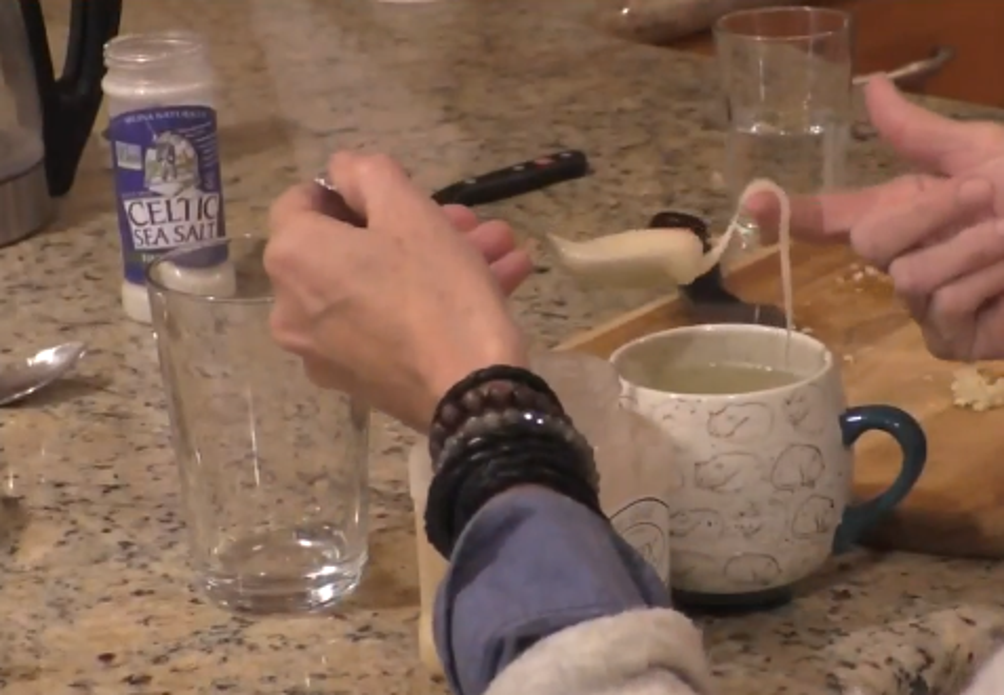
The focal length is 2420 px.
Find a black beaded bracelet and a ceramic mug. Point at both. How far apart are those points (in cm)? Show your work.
Black beaded bracelet: pixel (502, 474), depth ≈ 85.5 cm
Ceramic mug: pixel (762, 460), depth ≈ 95.9 cm
Offset in the image plane ≈ 10.3 cm
Depth offset = 95.9 - 85.5 = 10.4 cm
Straight-line distance = √(offset in the image plane² + depth offset²) = √(10.3² + 10.4²) = 14.6 cm
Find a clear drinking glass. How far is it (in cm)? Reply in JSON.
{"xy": [257, 439], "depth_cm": 100.4}
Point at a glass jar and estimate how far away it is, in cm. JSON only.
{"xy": [163, 154], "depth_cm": 124.2}
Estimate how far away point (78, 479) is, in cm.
111.8
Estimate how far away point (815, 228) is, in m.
1.094
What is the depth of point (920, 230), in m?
1.032
